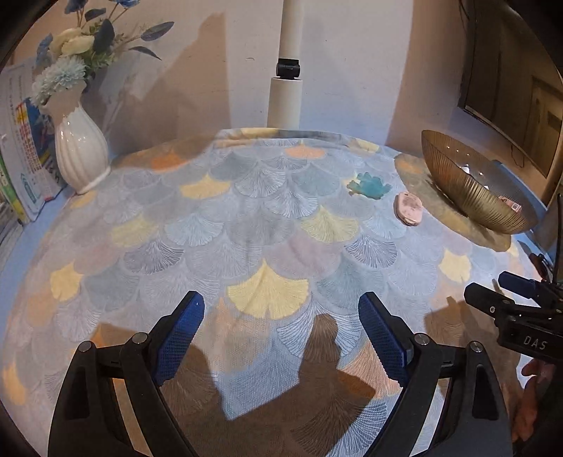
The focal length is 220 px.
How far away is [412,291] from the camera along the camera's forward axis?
5.78 inches

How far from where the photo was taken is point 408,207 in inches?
8.32

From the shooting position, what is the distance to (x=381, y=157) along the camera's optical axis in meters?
0.310

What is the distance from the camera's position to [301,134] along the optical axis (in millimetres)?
289

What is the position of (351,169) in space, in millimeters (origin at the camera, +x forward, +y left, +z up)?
(262, -95, 85)

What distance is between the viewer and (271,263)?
16.2 centimetres

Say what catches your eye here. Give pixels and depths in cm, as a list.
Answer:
- fan-patterned cloth (246, 229): 18.6 cm
- case (408, 209): 21.0 cm
- dish (369, 185): 23.0 cm
- white pole (287, 70): 22.8 cm

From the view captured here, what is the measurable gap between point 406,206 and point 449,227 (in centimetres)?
7.1

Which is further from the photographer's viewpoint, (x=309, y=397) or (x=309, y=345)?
(x=309, y=345)

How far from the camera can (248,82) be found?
0.297m

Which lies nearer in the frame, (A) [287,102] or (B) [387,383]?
(B) [387,383]

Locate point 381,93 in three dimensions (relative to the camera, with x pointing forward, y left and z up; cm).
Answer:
(32.0, -20.0, 27.5)

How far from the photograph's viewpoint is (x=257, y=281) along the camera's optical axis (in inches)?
5.88

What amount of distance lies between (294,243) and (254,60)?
312mm

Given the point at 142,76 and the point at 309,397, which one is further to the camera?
the point at 142,76

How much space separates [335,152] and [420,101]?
0.288 m

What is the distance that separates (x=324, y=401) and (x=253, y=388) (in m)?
0.041

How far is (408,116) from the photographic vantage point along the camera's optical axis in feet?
1.156
